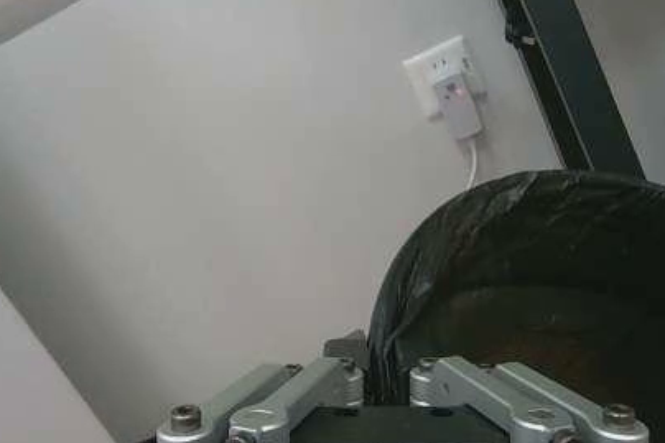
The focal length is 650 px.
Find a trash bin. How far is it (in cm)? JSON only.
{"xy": [637, 292], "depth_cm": 31.8}
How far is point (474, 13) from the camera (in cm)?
82.8
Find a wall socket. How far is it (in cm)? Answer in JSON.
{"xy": [448, 60], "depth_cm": 83.8}
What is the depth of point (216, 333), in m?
0.995
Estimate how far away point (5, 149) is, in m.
0.891
